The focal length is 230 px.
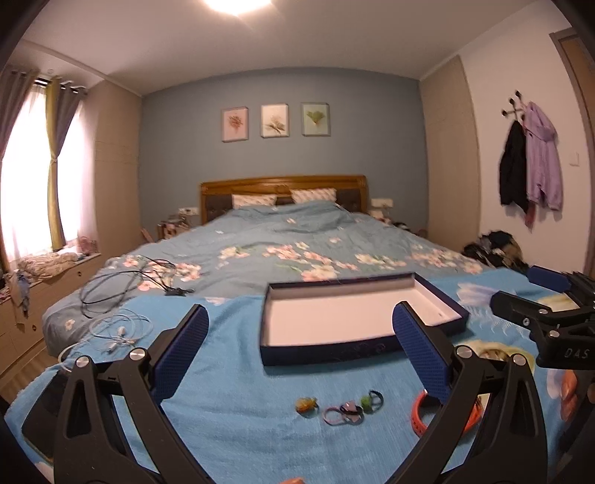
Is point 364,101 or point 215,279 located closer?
point 215,279

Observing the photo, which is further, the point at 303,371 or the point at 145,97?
the point at 145,97

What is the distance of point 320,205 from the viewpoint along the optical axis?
2.094 m

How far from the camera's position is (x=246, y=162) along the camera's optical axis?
2354mm

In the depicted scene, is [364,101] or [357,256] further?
[364,101]

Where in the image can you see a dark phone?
[44,413]

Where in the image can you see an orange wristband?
[421,413]

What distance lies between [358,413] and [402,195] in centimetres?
268.0

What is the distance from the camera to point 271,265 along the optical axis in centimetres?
71.5

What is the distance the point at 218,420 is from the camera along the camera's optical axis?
0.155 m

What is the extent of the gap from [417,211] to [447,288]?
2452 mm

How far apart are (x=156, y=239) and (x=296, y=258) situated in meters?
2.465

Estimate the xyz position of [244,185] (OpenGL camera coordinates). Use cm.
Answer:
(-58.2, 57.1, -232.8)

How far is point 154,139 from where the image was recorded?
2236mm

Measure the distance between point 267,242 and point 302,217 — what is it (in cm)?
97.6

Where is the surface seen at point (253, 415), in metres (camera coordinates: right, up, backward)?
(-0.044, -0.165, -0.166)

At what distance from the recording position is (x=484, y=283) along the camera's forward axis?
1.310ft

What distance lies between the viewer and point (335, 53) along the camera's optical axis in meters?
1.825

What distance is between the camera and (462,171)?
5.868 ft
